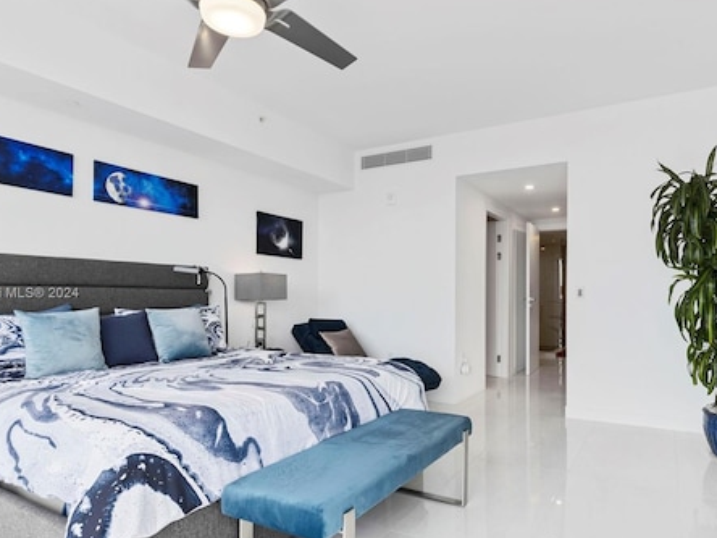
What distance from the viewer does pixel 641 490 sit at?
266 centimetres

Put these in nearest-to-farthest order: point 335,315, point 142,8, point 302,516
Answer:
1. point 302,516
2. point 142,8
3. point 335,315

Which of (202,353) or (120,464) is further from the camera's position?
(202,353)

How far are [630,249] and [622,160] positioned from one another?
804mm

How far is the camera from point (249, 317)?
4869 mm

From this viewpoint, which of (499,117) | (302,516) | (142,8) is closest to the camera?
(302,516)

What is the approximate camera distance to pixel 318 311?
5.92 metres

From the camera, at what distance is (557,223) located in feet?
25.3

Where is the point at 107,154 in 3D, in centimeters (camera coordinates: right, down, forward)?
(-189, -86, 382)

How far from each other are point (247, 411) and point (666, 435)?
3494 mm

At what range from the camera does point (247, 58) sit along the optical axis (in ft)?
12.0

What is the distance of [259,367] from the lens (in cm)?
305

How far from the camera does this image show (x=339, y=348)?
5013 millimetres

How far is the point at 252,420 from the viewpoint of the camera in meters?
2.03

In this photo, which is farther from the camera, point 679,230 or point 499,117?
point 499,117

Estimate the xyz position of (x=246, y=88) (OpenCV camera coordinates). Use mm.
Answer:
(-916, -1494, 4132)

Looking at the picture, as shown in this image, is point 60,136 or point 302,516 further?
point 60,136

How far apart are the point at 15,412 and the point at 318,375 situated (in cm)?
134

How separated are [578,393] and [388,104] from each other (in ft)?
10.5

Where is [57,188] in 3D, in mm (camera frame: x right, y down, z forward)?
(-2072, -549, 3493)

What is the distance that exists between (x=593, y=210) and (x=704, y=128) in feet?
3.45

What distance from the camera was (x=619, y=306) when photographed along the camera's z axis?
413 centimetres

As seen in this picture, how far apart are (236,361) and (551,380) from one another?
4656mm
